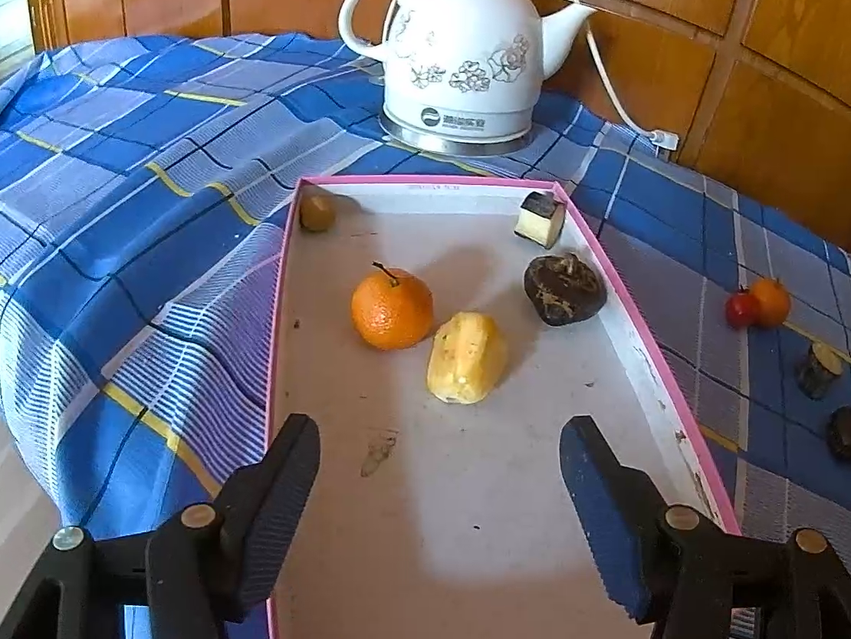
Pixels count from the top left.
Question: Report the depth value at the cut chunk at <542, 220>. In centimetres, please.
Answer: Around 30.2 centimetres.

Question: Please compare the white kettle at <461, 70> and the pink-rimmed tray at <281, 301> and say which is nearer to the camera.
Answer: The pink-rimmed tray is closer.

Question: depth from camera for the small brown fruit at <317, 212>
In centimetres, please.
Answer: I'd say 29.2 centimetres.

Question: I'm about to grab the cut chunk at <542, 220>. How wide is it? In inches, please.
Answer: Around 1.3 inches, I'd say.

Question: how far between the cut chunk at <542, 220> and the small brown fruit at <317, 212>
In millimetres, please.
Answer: I'd say 146 millimetres.

